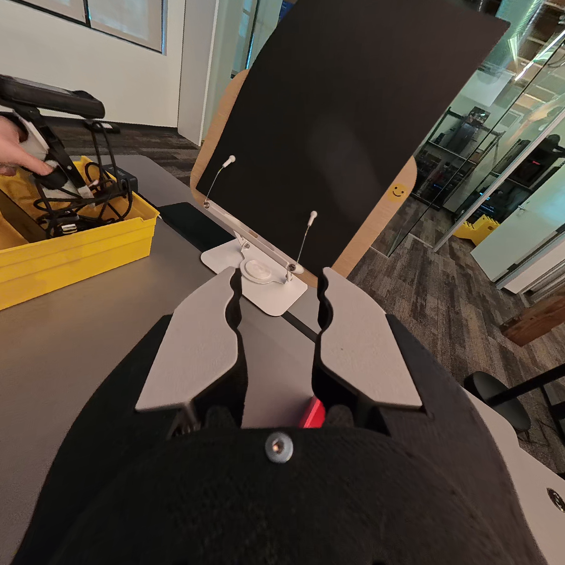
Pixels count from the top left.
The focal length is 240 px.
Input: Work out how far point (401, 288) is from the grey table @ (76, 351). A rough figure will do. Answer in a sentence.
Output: I get 246 centimeters.
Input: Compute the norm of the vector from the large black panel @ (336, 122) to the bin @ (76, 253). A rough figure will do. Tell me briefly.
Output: 42 centimeters
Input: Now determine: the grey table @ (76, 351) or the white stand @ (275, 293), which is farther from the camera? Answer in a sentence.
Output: The farther one is the white stand.
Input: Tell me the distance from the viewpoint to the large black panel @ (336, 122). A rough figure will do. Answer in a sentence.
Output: The depth is 35 centimeters.
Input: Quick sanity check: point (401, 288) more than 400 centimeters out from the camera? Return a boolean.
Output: false
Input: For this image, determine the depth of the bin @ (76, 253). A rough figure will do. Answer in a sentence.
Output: The depth is 34 centimeters.
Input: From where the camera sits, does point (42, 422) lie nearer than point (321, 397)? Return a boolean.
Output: false
